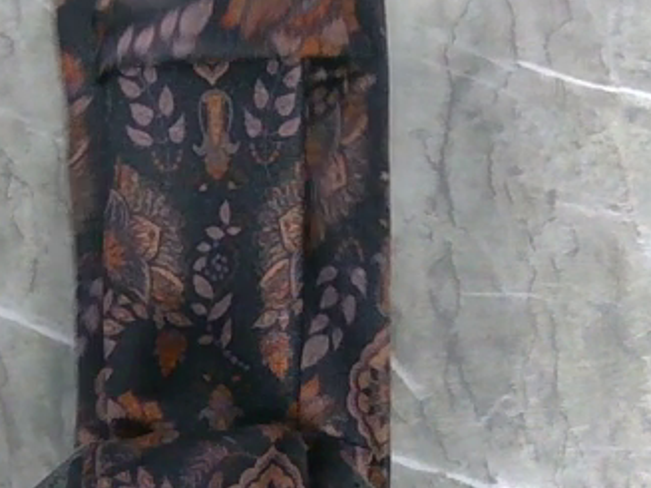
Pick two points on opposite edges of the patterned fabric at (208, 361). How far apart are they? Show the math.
True size: about 5.5 cm
Edges: (79, 362), (388, 361)
Apparent size = sqrt((388 - 79)^2 + (362 - 361)^2) = 309 px
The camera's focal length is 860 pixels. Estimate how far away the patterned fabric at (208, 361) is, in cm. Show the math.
Depth = focal length * true size / apparent size = 860 * 5.5 / 309 = 15.3 cm
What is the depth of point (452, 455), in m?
0.156
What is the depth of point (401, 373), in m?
0.157
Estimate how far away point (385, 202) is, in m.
0.154
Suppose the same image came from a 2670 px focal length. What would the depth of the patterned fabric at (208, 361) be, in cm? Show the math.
Depth = focal length * true size / apparent size = 2670 * 5.5 / 309 = 47.5 cm
